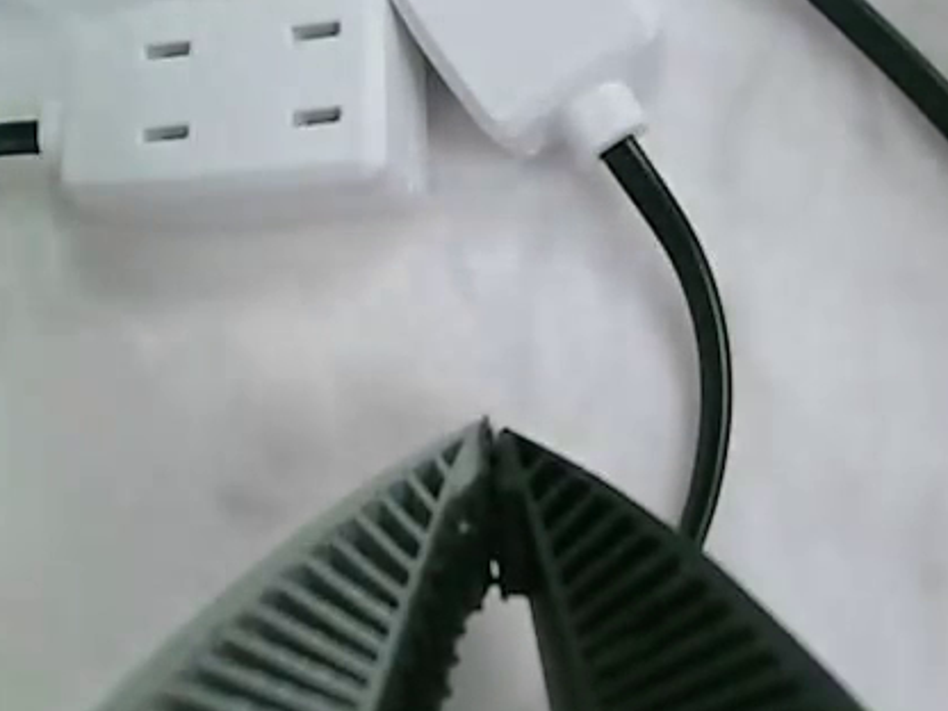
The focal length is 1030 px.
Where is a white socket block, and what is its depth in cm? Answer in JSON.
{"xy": [258, 103], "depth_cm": 13.6}
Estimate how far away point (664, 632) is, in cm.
9.0
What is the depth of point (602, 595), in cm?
9.5
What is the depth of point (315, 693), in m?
0.083
